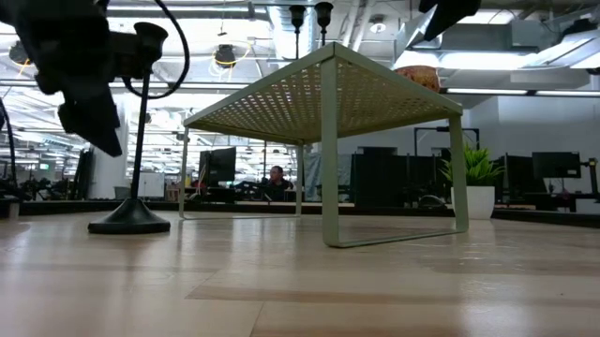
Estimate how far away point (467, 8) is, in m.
0.436
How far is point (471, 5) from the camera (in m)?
0.435
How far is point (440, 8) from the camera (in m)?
0.450
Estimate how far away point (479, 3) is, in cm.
45.0
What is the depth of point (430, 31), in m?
0.449
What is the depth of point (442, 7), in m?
0.449
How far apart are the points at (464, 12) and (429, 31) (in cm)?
5.1
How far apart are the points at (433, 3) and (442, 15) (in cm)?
9.2
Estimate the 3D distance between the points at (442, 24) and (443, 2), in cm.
3.6
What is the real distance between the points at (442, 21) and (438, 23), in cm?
0.5
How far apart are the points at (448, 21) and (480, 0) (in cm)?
5.8
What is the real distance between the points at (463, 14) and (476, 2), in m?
0.026
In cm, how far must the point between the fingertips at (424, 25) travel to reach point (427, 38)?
3.9
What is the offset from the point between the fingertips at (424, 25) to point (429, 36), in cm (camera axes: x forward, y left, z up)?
3.3, -2.1, 0.0
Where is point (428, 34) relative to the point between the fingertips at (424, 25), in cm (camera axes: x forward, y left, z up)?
3.3, -2.0, 0.3
